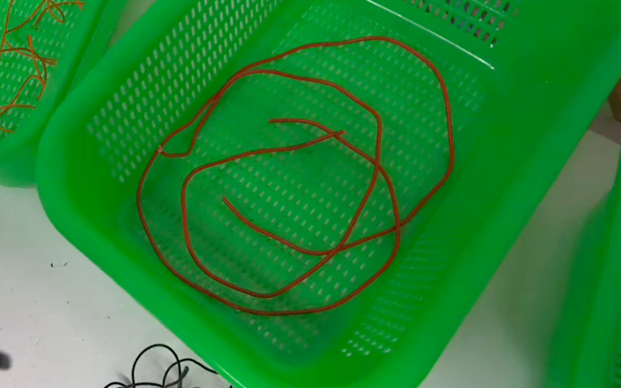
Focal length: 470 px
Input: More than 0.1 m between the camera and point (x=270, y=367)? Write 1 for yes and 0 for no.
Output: 1
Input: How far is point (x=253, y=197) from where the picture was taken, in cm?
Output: 39.5
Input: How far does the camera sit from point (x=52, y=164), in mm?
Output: 276
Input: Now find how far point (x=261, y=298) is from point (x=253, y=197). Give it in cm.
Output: 8.1
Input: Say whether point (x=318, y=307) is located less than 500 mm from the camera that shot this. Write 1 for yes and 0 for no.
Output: 1
